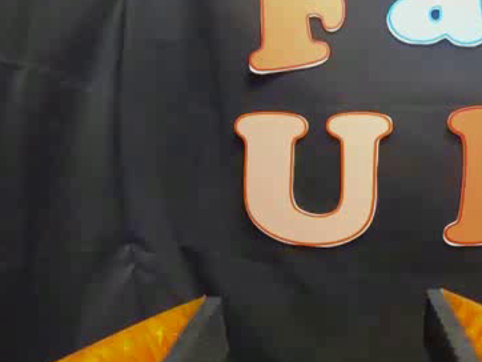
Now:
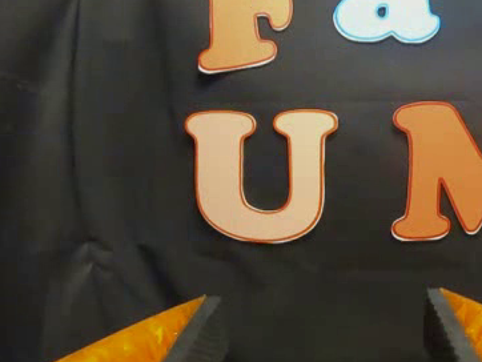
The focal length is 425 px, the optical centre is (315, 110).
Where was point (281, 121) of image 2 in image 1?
[334, 124]
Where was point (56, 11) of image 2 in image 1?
[102, 8]
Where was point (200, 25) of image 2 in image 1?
[251, 25]
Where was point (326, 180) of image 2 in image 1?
[379, 183]
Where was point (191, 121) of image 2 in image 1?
[240, 122]
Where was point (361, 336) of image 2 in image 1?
[406, 342]
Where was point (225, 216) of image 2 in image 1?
[274, 219]
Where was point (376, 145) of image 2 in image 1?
[431, 149]
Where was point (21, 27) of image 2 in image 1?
[68, 23]
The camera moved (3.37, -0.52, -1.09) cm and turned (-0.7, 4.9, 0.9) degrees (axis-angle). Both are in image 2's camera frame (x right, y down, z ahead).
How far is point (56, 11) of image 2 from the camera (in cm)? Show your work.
Same point in image 1: (102, 8)
Lens distortion: too large to triangulate
Depth ≈ 74.9 cm
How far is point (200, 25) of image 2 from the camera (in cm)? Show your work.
Same point in image 1: (251, 25)
Lens distortion: too large to triangulate
Depth ≈ 86.1 cm
